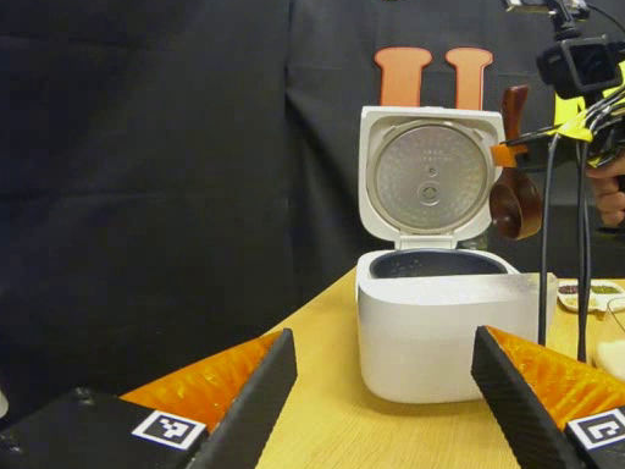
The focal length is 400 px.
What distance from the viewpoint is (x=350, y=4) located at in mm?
901

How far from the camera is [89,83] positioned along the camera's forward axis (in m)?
0.624

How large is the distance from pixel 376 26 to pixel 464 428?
40.68 inches

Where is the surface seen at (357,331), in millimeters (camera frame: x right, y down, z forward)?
(65, 179, 611)

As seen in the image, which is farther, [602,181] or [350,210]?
[350,210]

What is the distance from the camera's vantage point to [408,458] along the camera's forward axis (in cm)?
31.8

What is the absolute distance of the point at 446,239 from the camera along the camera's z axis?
60.8cm

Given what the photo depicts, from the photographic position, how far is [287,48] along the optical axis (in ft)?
3.133

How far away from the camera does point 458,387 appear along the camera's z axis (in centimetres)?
38.2

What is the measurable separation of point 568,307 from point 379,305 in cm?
45.9

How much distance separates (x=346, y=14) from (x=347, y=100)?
0.292 m

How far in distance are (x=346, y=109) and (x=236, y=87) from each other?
0.295 metres

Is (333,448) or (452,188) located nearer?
(333,448)

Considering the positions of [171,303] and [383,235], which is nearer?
[383,235]

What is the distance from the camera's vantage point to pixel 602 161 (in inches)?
10.39

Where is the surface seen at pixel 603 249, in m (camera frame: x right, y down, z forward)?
(0.707, 0.078, 0.772)

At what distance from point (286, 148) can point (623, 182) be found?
0.859 metres

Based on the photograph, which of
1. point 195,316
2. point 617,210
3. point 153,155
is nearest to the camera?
point 617,210

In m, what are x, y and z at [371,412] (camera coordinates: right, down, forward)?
(0.054, 0.234, 0.403)

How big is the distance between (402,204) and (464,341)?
0.975 feet

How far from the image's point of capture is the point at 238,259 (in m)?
0.968

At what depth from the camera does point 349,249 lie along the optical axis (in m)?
1.047

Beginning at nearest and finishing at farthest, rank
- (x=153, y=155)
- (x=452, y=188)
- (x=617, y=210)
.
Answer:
(x=617, y=210) < (x=452, y=188) < (x=153, y=155)
